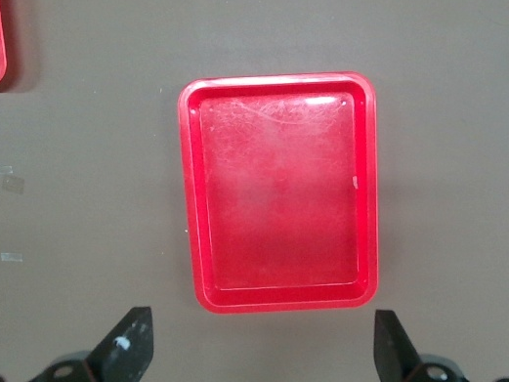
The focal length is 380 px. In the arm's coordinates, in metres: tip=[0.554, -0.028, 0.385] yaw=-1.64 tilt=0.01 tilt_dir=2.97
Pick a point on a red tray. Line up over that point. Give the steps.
Red tray: pixel (278, 191)
Spot straight below the gripper: (282, 187)
Gap right in the image: about -0.006 m
Gap up in the image: about -0.004 m
Image right, in the arm's axes = (cos(yaw), sin(yaw)) = (cos(-1.64), sin(-1.64)) = (-0.069, -0.998)
Image up, in the arm's axes = (-sin(yaw), cos(yaw)) = (0.998, -0.069)
Move = gap right * image right + gap up * image up = -0.006 * (-0.069, -0.998) + (-0.004) * (0.998, -0.069) = (-0.004, 0.006) m
New position = tip + move = (0.554, -0.028) + (-0.004, 0.006) = (0.550, -0.022) m
Length of the move = sqrt((-0.004)^2 + 0.006^2) = 0.007 m
Lined up already (within 0.02 m)? 0.007 < 0.02, so yes
